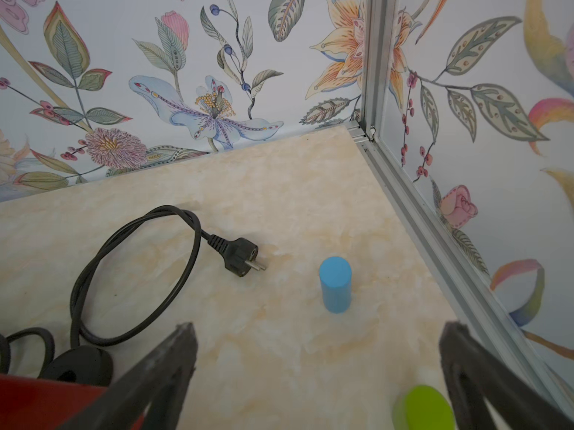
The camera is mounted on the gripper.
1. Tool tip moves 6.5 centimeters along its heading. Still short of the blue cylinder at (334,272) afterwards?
yes
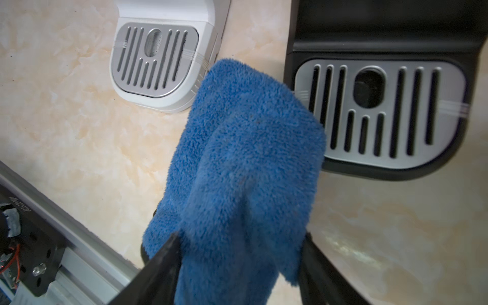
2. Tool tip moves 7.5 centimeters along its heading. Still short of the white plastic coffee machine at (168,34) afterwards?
yes
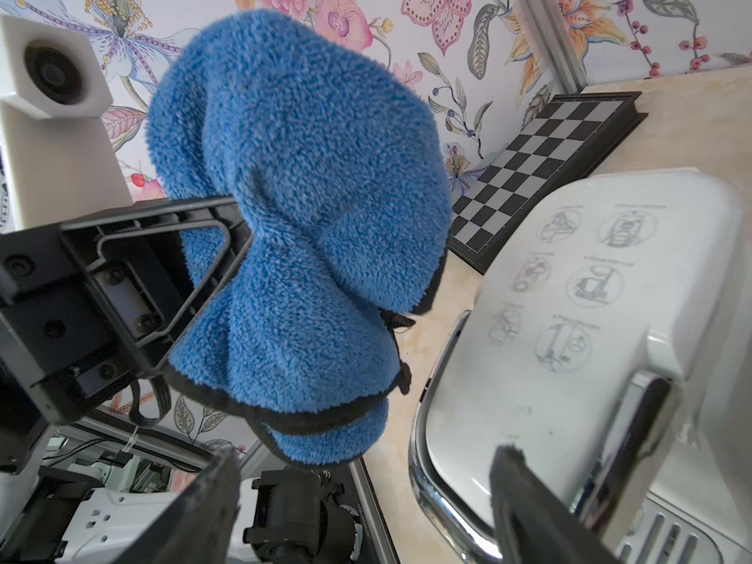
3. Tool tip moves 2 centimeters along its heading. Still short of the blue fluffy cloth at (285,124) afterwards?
yes
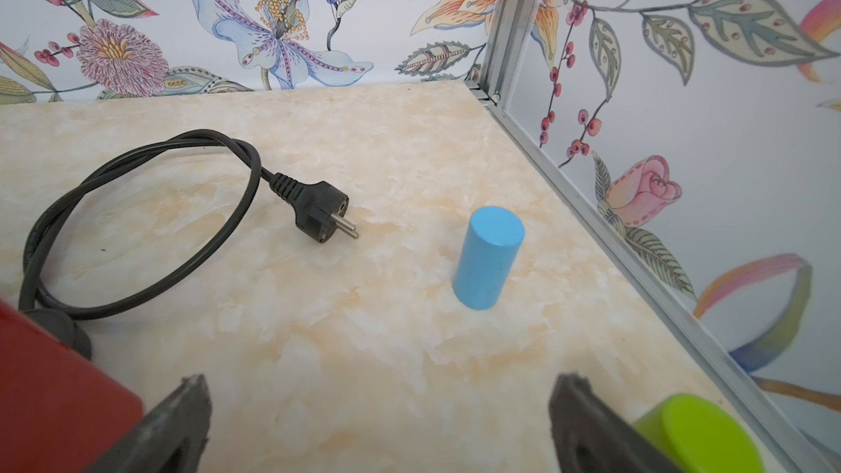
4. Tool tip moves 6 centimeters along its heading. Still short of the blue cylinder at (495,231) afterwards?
yes
